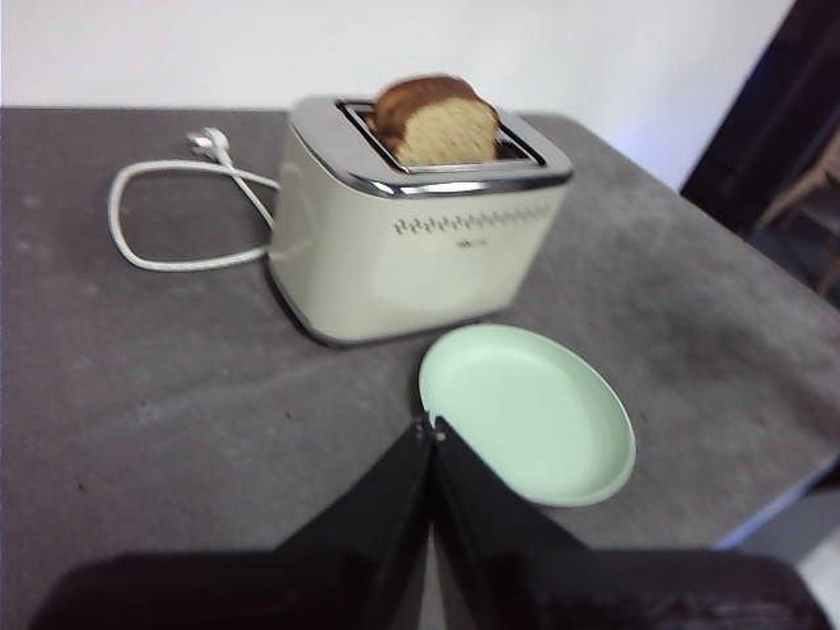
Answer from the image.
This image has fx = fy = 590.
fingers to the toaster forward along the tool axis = 35.4 centimetres.
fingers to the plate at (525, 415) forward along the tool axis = 36.9 centimetres.
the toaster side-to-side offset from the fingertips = Left 1.3 centimetres.
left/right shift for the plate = Right 8.6 centimetres.
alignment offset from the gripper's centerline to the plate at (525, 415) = Right 8.6 centimetres, down 20.2 centimetres.
